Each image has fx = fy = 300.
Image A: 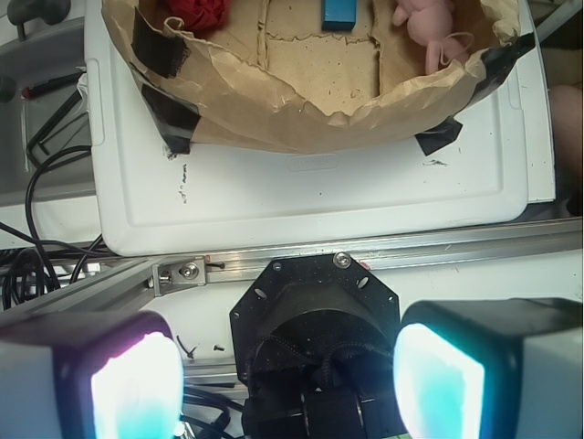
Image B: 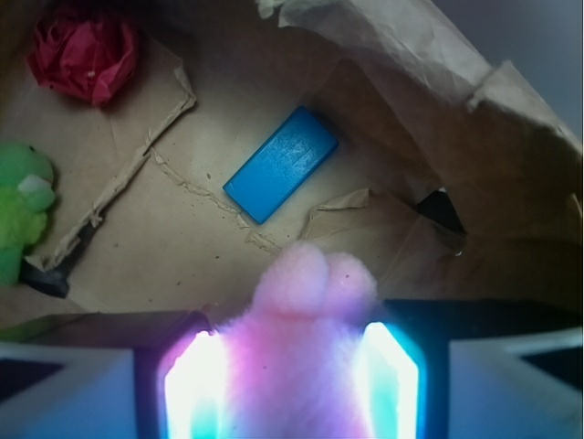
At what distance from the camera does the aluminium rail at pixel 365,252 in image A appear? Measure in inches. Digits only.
11.3
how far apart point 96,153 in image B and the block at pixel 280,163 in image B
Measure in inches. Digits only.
4.8
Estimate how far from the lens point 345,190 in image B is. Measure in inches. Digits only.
7.4
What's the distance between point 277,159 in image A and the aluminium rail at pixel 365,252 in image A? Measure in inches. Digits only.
4.8
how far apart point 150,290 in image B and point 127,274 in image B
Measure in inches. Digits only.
0.7
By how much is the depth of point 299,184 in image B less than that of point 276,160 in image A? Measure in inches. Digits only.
4.2
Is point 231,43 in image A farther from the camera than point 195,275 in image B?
yes
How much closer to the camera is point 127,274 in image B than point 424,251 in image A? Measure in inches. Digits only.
3.9
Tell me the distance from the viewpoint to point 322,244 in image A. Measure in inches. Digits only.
11.3
